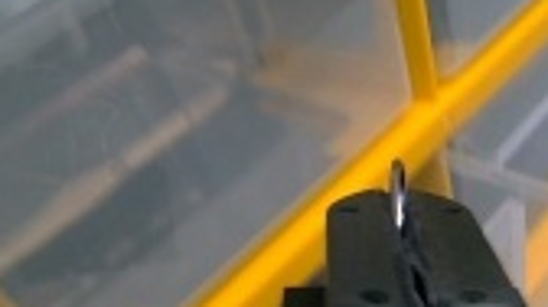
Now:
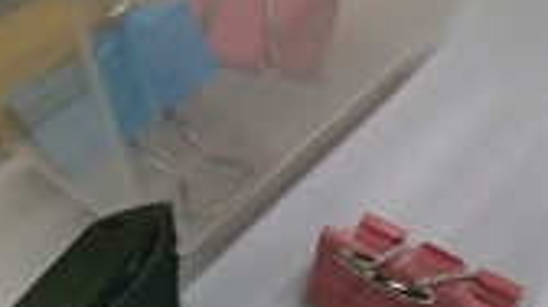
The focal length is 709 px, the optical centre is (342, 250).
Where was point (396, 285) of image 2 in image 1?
out of view
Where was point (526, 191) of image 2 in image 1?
out of view
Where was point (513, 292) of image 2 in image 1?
out of view
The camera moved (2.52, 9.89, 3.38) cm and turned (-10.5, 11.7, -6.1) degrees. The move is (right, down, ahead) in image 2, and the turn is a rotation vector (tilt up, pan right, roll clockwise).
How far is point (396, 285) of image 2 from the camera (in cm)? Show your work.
Same point in image 1: out of view, so can't triangulate
Depth by eye ≈ 14.2 cm
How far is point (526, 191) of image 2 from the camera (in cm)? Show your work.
Same point in image 1: out of view, so can't triangulate
Depth by eye ≈ 18.1 cm
